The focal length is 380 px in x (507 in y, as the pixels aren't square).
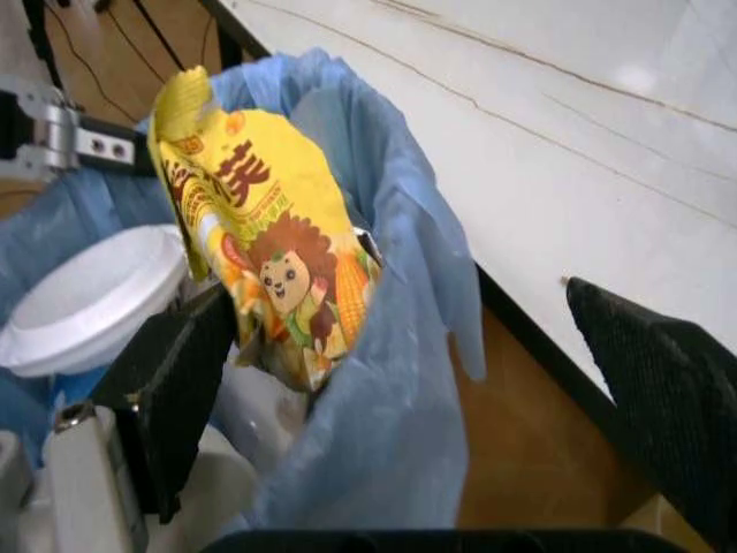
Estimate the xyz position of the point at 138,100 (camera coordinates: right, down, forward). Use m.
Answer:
(-0.985, -0.581, 1.603)

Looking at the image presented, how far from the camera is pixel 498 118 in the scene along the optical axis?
0.34m

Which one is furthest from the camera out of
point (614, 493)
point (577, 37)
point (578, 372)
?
point (614, 493)

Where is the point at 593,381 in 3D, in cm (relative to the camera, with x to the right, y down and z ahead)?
(13.5, 4.6, 21.5)

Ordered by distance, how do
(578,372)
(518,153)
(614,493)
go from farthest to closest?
(614,493), (518,153), (578,372)

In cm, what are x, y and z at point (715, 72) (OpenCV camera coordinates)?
(34.9, -15.3, 36.3)

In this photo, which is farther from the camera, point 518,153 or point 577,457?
point 577,457

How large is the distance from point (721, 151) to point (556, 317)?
0.706 ft

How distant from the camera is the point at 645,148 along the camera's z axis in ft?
1.02

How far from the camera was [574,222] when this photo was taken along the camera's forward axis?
274mm

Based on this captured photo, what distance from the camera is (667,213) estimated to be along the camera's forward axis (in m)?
0.28

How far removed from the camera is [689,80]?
0.36 metres

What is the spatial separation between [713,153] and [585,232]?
5.75 inches

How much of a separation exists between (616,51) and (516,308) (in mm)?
293

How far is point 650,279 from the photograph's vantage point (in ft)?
0.81

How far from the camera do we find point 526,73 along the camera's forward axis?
14.58 inches

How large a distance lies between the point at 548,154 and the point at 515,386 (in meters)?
0.82

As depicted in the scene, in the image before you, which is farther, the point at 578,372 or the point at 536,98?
the point at 536,98

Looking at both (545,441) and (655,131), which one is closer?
(655,131)

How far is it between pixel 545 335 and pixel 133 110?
1822 millimetres

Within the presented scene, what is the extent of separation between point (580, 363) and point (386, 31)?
334 millimetres

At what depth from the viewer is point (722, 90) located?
0.35 metres

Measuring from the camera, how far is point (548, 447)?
0.95 m
